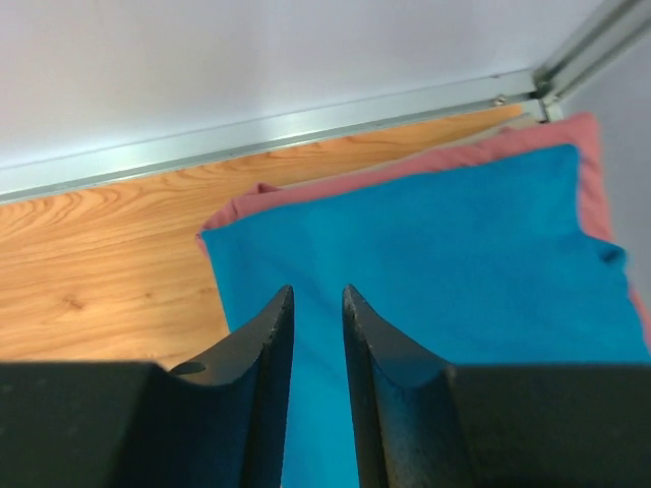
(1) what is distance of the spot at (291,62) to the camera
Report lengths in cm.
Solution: 27.5 cm, roughly.
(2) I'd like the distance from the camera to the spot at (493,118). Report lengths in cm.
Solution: 34.2 cm from the camera.
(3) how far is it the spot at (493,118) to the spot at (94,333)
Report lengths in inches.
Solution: About 14.7 in.
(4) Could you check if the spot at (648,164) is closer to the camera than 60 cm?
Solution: yes
